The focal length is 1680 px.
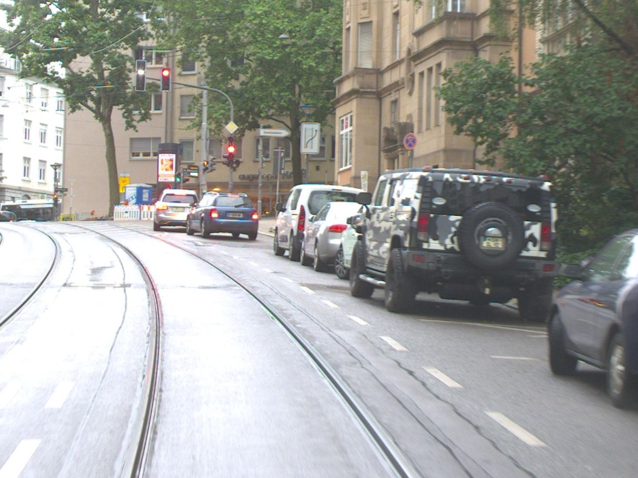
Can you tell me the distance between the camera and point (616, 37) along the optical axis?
33735 millimetres

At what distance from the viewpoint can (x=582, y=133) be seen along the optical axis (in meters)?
28.2

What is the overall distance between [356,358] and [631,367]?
10.7ft

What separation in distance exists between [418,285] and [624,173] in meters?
10.6

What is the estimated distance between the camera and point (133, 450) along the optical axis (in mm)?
9702

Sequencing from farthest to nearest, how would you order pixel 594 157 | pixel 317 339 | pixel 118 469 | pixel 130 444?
1. pixel 594 157
2. pixel 317 339
3. pixel 130 444
4. pixel 118 469

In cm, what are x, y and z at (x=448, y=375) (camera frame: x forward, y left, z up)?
(1415, -108, -114)

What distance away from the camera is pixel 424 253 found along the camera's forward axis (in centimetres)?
2153

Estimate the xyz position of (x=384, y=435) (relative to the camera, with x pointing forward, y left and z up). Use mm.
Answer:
(10234, -397, -1183)

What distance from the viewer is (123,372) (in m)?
13.6

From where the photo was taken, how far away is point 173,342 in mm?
16333

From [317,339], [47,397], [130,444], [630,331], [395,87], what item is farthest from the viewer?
[395,87]

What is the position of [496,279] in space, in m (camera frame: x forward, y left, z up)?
(21.57, -2.27, -0.52)

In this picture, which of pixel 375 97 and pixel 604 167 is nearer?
pixel 604 167

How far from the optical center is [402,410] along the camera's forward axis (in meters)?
11.5

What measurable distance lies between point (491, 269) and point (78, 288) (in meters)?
6.01

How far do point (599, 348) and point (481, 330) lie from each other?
5563mm

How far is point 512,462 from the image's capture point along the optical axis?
960cm

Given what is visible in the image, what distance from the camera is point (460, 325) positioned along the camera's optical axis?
19.8m

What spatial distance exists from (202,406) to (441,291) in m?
10.9

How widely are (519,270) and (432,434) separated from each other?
1111 cm

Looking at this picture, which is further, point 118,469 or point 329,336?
point 329,336

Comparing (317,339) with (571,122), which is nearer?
(317,339)
